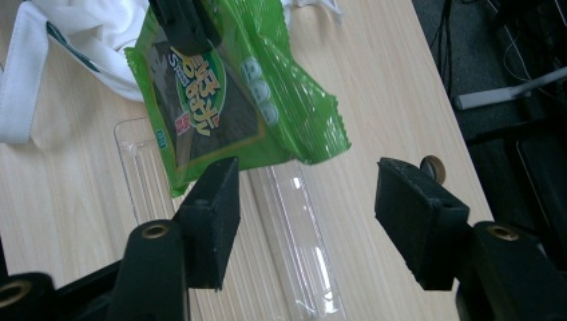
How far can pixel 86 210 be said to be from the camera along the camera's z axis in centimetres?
29.4

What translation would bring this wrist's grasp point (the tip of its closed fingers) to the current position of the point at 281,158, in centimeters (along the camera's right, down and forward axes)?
(-1.0, -0.7, 2.0)

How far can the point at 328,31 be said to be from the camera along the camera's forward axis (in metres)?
0.427

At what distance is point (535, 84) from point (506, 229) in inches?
65.78

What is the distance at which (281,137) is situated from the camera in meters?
0.123

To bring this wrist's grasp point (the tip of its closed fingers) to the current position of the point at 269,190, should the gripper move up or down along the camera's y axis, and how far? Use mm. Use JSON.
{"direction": "down", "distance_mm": 30}

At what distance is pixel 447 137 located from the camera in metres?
0.460

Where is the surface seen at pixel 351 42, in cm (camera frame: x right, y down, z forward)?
(10.2, -17.8, 43.6)

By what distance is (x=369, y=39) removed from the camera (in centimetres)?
44.8

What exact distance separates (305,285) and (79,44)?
0.354 meters

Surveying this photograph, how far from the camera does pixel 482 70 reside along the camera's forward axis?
4.745ft

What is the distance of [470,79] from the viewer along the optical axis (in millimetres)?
1408

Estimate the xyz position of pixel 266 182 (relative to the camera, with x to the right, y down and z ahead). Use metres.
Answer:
(-0.020, 0.027, 0.356)

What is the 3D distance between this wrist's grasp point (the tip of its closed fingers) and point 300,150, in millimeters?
16

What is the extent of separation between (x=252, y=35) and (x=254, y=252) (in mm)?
271

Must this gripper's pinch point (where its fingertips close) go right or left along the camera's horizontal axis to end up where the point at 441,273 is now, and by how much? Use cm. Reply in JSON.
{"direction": "right", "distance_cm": 3.2}

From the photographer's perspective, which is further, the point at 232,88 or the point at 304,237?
the point at 304,237

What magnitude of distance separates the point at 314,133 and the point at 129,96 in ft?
0.734

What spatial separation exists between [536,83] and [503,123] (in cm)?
20.9

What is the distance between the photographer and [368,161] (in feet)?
1.331

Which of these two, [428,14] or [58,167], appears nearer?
[58,167]

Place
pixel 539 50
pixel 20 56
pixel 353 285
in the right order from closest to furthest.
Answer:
pixel 20 56 → pixel 353 285 → pixel 539 50

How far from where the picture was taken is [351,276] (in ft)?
1.202

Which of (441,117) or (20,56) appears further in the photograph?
(441,117)

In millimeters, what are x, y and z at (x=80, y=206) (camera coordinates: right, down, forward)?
(-205, 47, 293)

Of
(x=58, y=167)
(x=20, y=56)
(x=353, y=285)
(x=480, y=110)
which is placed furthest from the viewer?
(x=480, y=110)

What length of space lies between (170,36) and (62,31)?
17.8 centimetres
